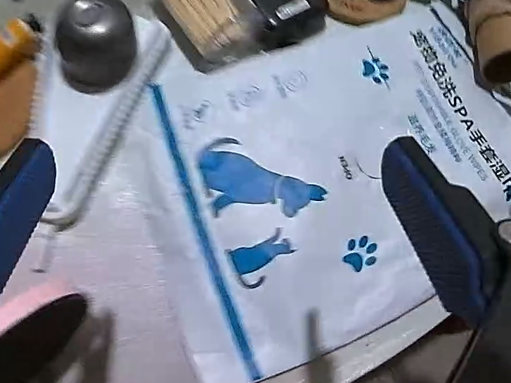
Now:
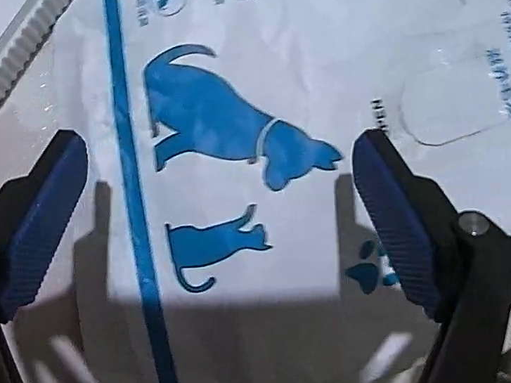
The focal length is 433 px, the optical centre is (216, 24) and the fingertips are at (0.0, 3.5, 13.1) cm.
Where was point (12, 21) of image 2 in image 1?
[94, 133]
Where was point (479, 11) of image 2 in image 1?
[400, 92]
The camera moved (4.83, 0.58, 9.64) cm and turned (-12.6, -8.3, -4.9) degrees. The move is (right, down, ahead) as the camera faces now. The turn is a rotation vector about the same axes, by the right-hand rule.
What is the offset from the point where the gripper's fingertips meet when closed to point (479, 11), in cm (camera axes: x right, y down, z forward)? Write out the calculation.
Match in image 1: (400, 92)
Lens distortion: too large to triangulate
Depth by eye ≈ 16.6 cm
Right of the camera ≈ 11.6 cm
Down from the camera ≈ -0.6 cm
Offset = (right, down, depth) − fingertips = (11.6, -0.6, 16.6) − (0.0, 3.5, 13.1) = (11.6, -4.1, 3.5) cm
Is that point where the fingertips would close? no
